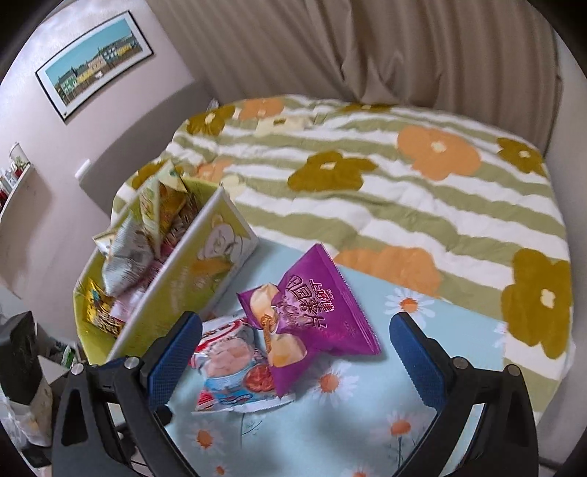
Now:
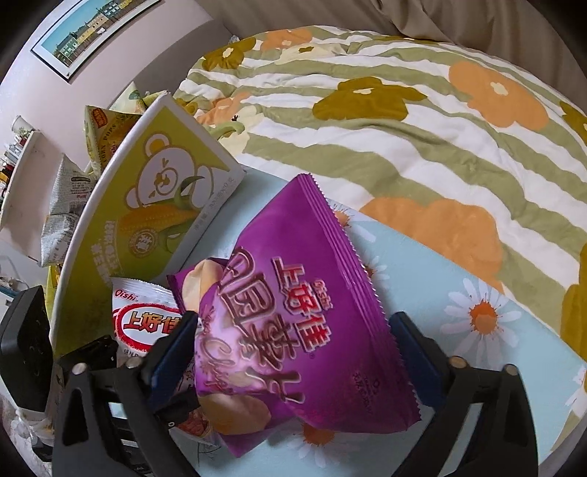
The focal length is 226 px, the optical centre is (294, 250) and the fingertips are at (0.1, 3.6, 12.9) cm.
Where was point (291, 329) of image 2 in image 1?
[319, 303]
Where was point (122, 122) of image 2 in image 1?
[175, 196]
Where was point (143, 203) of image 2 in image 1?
[206, 257]
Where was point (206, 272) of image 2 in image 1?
[272, 287]
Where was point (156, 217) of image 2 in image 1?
[211, 266]
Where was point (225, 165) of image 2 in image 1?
[248, 235]
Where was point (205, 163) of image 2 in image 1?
[239, 233]
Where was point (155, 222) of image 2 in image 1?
[209, 270]
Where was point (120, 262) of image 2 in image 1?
[184, 295]
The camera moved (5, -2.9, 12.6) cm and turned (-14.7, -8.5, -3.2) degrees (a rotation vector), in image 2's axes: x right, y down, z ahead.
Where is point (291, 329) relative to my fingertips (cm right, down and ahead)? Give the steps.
In image 1: (319, 303)
Lens distortion: small
With the camera's turn undone = (319, 303) rotated by (14.7, 8.5, 3.2) degrees = (351, 247)
Disparity in y = 247 - 329 = -82 px
Pixels from centre = 247 - 250 = -3 px
Depth = (focal length · move down - pixels from centre · move ahead) / disparity = (226 · (-2.9) - (-3) · 12.6) / (-82) = (-655.4 - (-37.8)) / (-82) = -617.6 / (-82) = 7.5 cm
Right of the camera = (x - centre x) · depth / focal length = (291 - 294) · 7.5 / 226 = -0.1 cm
Down from the camera = (y - centre y) · depth / focal length = (329 - 250) · 7.5 / 226 = 2.6 cm
From the fingertips = (right, down, depth) - fingertips = (-0.1, 2.6, 7.5) - (0.1, 3.6, 12.9) = (-0.2, -1.0, -5.4) cm
Between the fingers? no
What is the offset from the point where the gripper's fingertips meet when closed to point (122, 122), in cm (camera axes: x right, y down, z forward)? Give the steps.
In image 1: (175, 196)
Lens distortion: too large to triangulate
Depth ≈ 14.5 cm
Right of the camera ≈ -17.0 cm
Down from the camera ≈ -12.7 cm
From the fingertips = (right, down, depth) - fingertips = (-17.0, -12.7, 14.5) - (0.1, 3.6, 12.9) = (-17.1, -16.3, 1.6) cm
Between the fingers? no
